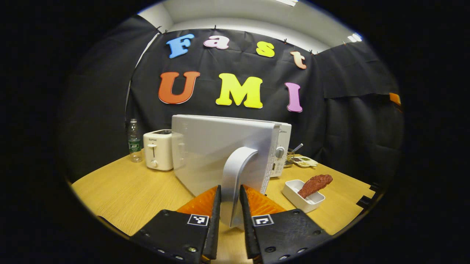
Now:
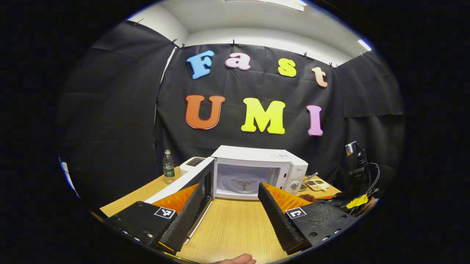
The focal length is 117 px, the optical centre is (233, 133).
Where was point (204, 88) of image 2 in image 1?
[180, 66]
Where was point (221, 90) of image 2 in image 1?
[196, 67]
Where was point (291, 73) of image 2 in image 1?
[269, 54]
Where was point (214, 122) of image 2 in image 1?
[187, 96]
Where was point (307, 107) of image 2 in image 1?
[286, 84]
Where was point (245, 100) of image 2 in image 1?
[221, 75]
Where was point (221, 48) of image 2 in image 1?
[202, 32]
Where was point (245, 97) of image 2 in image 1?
[221, 73]
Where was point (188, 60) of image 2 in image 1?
[168, 42]
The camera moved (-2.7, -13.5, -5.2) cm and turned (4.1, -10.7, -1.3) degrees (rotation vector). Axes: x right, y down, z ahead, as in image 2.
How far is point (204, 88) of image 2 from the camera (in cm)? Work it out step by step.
Same point in image 1: (180, 66)
Lens distortion: too large to triangulate
Estimated depth ≈ 80.6 cm
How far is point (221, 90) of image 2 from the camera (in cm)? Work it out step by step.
Same point in image 1: (196, 67)
Lens distortion: too large to triangulate
Estimated depth ≈ 81.0 cm
